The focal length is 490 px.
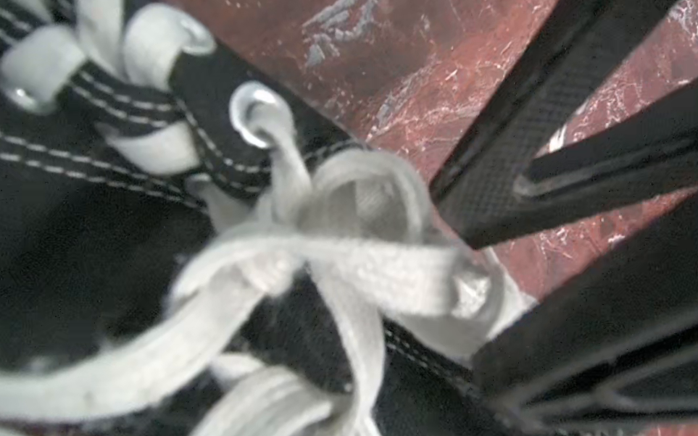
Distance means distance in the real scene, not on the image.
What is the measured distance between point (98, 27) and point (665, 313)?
0.079 m

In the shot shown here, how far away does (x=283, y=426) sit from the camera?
66mm

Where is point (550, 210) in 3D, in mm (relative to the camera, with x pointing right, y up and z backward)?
(37, 1, -87)

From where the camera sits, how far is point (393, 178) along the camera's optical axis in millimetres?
73

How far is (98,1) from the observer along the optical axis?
0.070 m

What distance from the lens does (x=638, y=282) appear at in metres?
0.048

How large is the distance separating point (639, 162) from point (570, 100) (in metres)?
0.022

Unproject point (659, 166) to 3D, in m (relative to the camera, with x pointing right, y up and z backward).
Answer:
(0.054, 0.009, -0.083)

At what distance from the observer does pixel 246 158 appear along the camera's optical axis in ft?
0.245

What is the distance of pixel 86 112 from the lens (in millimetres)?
76

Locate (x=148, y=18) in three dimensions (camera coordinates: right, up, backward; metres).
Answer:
(-0.029, 0.028, -0.072)

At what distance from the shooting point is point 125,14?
0.071 metres

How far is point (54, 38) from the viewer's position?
0.074 m

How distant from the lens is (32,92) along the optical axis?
0.248ft
